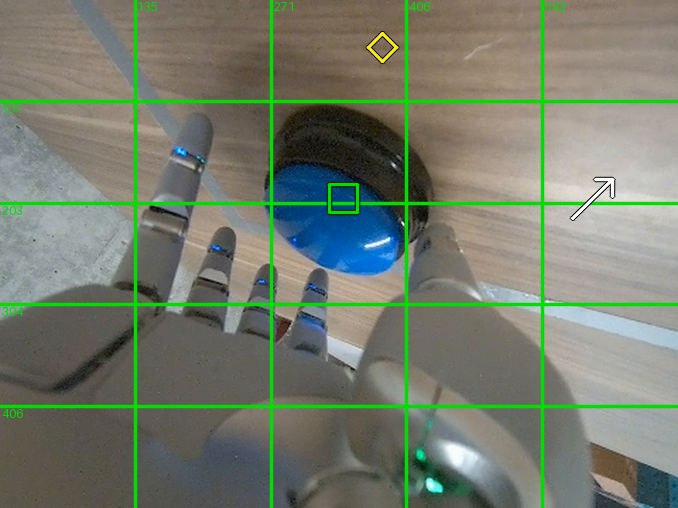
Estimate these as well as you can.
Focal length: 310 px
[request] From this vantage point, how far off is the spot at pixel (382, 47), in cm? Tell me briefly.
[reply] Around 11.1 cm.
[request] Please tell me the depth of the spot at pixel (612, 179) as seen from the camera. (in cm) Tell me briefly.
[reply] I'd estimate 11.9 cm.
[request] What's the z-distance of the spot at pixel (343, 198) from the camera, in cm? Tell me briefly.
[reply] The camera is 12.9 cm from the spot at pixel (343, 198).
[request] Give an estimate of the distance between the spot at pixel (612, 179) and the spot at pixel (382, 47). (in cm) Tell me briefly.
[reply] Close to 9.2 cm.
